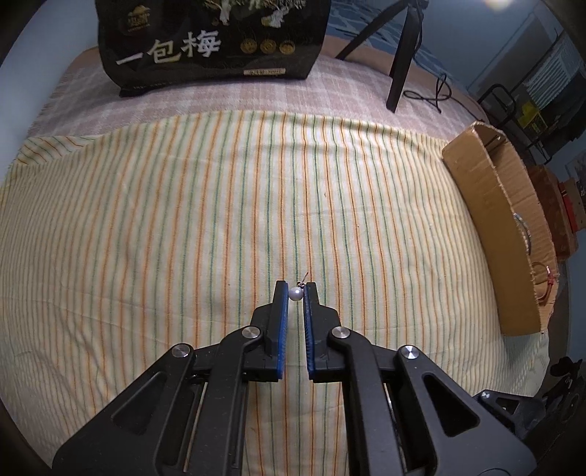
Query: So how far away from us is point (261, 85) in this picture (cm)?
Result: 20.9
Query: So how far away from us is point (412, 180) in this picture (cm)?
Result: 19.9
Query: So how far away from us is point (297, 147) in this picture (cm)?
Result: 18.1
Query: So how far away from us is point (434, 149) in this picture (cm)?
Result: 23.2
Query: So how far away from us is point (181, 162) in this picture (cm)?
Result: 15.4
